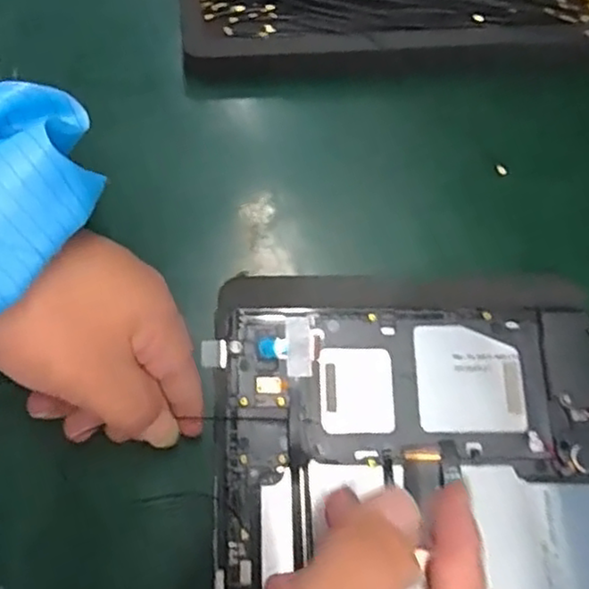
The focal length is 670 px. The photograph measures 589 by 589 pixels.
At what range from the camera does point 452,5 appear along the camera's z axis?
1.081ft

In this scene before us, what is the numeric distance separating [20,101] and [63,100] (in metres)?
0.02

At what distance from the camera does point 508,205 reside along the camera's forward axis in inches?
12.75

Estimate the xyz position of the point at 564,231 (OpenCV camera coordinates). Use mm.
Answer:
(125, -30, 322)

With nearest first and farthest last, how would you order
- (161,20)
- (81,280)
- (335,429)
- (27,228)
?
1. (27,228)
2. (81,280)
3. (335,429)
4. (161,20)

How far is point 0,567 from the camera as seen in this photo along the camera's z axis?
277 mm

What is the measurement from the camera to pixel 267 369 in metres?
0.28

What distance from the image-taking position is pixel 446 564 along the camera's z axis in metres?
0.20

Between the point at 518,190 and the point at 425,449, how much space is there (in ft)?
0.44

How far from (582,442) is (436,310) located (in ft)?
0.24

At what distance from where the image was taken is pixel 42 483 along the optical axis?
28.9 centimetres

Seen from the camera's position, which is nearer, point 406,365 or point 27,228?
point 27,228

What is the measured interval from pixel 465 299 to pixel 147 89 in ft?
0.60

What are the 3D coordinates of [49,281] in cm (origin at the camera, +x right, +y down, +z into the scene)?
(-8.2, -0.4, 22.0)

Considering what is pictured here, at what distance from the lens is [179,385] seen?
266mm

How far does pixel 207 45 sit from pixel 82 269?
14.4 cm

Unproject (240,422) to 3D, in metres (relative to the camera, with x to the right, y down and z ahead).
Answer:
(-0.022, 0.049, 0.270)

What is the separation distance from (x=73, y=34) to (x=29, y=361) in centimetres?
18.1

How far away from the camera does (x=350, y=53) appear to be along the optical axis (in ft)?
1.04

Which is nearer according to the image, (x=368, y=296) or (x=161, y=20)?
(x=368, y=296)

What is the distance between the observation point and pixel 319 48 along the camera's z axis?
0.32m

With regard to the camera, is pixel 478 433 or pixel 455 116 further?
pixel 455 116

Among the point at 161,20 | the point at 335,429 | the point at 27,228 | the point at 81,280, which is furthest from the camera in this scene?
the point at 161,20
